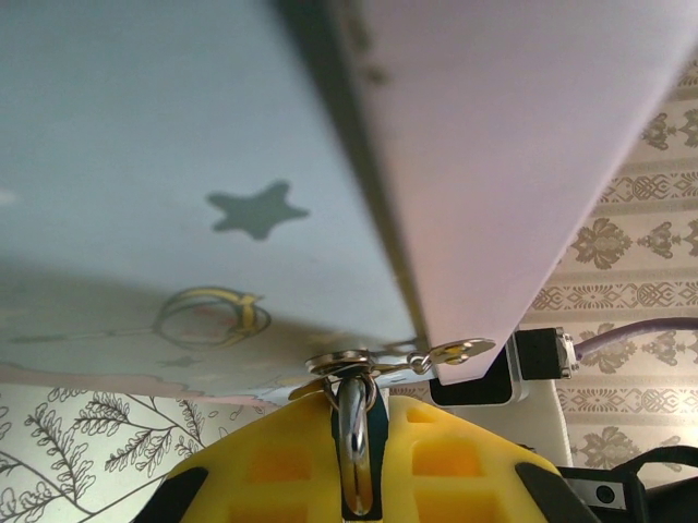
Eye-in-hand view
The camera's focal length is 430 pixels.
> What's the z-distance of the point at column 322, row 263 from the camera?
~2.1 inches
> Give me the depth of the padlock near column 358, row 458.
~2.6 inches
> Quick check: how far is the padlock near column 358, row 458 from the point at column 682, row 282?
~25.4 inches
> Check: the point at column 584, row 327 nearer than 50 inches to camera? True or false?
True
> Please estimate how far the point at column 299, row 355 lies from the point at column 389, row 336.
~0.7 inches
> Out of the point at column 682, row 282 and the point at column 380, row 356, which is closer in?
The point at column 380, row 356
